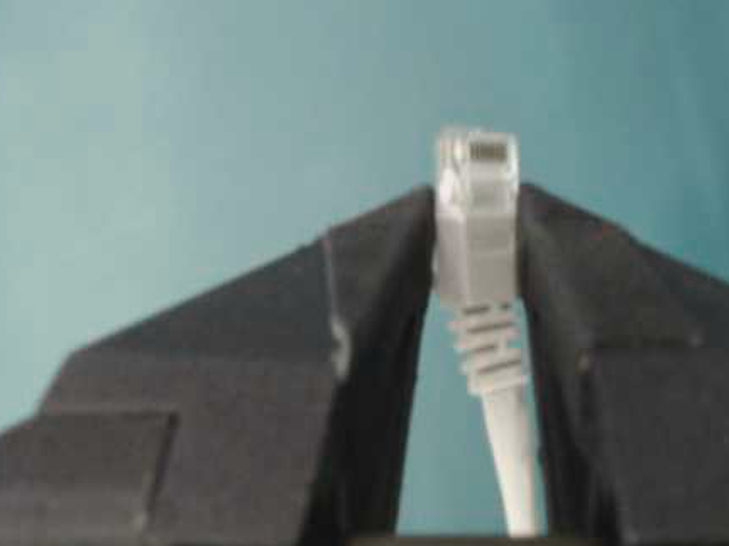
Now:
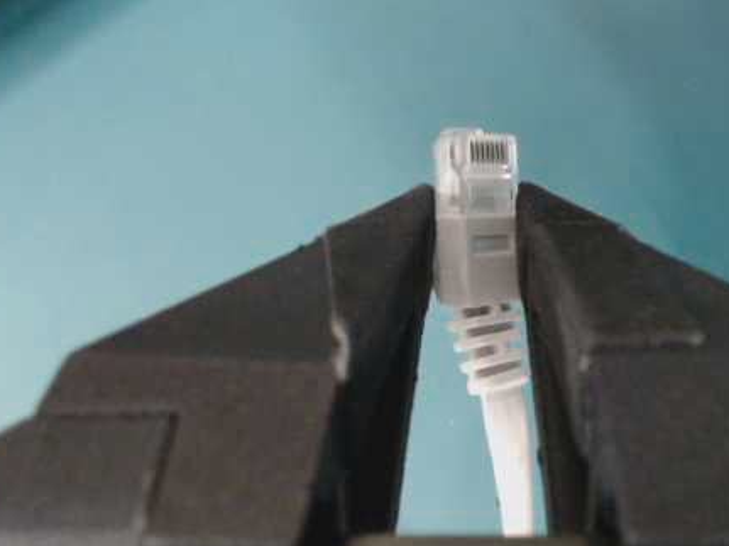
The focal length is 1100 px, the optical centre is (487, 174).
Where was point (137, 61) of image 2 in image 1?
out of view
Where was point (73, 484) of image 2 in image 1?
on the gripper
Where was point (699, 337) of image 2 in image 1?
on the gripper
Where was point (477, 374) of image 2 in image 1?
moved
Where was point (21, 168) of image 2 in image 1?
out of view
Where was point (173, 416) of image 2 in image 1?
on the gripper
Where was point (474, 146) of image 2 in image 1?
moved
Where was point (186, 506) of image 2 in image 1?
on the gripper
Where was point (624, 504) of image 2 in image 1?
on the gripper
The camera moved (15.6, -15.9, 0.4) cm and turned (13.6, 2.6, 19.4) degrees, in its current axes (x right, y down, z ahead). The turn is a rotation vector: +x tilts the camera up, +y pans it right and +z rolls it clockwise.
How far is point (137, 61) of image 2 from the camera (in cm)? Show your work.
In image 1: out of view, so can't triangulate
Estimated depth: about 23.6 cm
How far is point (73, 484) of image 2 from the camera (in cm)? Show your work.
In image 1: it moves with the camera, so can't triangulate
Estimated depth: about 6.9 cm
